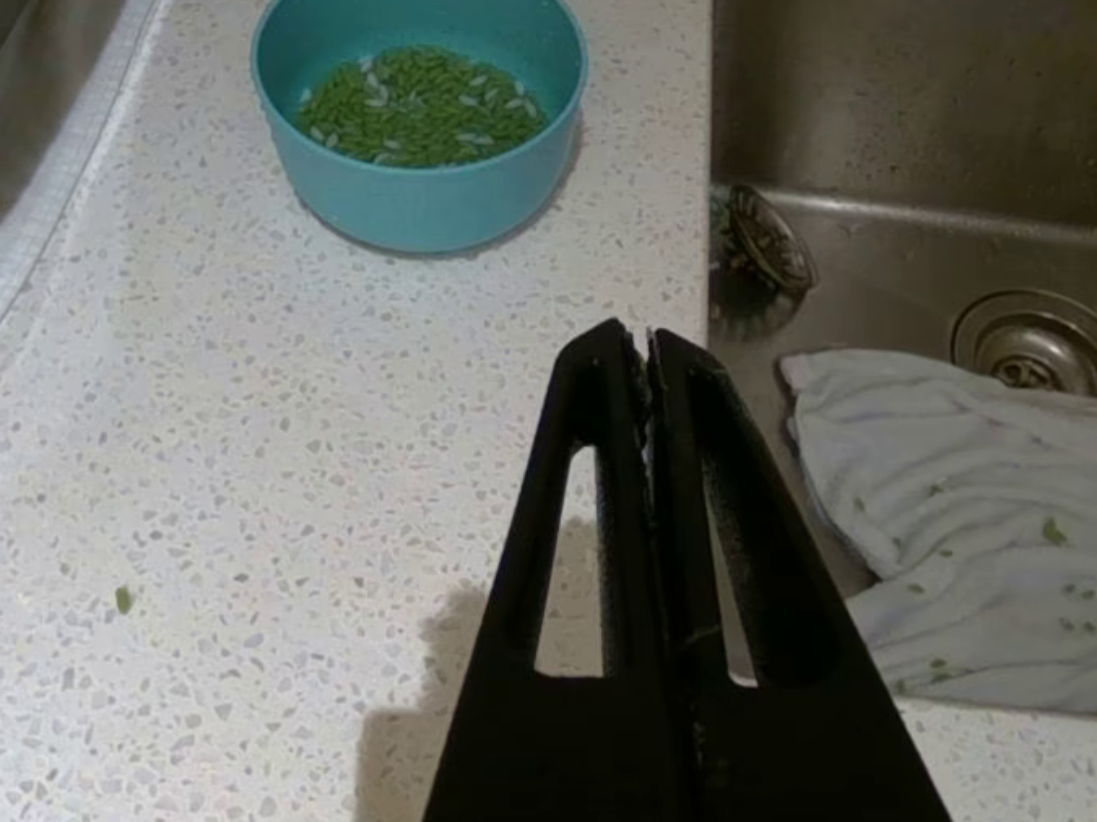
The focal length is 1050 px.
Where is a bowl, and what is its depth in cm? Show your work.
Position in the image: (418, 90)
Edges: (260, 98), (579, 98)
Size in pixels = 579 − 260 = 319 px
True size ≈ 10.6 cm
Distance from the camera = focal length × true size / size in pixels = 1050 × 10.6 / 319 = 34.9 cm
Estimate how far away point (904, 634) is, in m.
0.472
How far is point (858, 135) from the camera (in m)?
0.587
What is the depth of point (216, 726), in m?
0.268
